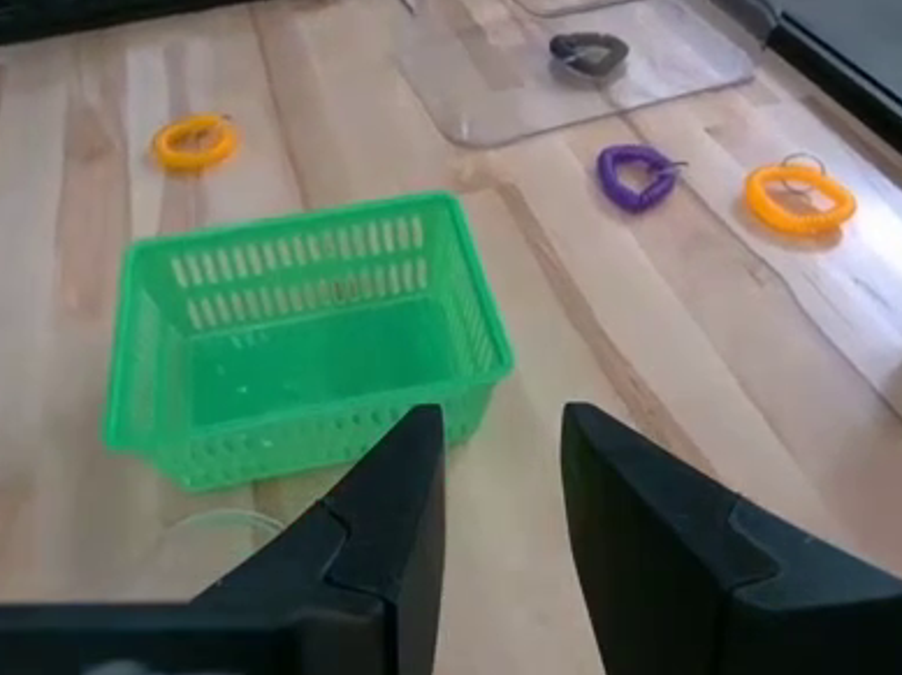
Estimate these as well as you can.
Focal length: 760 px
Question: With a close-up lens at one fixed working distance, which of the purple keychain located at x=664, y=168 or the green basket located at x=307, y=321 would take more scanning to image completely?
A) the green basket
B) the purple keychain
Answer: A)

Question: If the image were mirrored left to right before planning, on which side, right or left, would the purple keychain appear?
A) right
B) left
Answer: B)

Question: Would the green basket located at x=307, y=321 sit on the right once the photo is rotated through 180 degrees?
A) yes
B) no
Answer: A)

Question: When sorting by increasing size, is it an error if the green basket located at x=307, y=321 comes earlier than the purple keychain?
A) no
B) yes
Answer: B)

